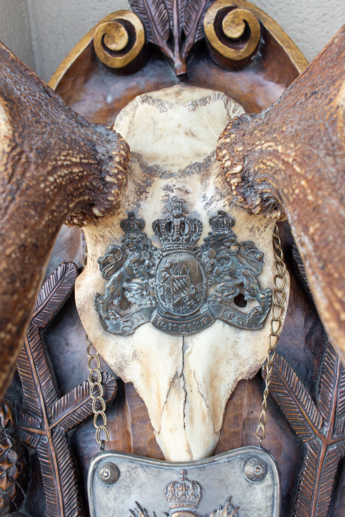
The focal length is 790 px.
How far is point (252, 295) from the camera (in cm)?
60.0
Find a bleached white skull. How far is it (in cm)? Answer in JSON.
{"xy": [179, 272], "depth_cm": 58.2}
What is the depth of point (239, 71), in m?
0.801
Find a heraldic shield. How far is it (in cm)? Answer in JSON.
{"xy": [180, 277], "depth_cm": 58.2}
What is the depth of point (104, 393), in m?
0.632
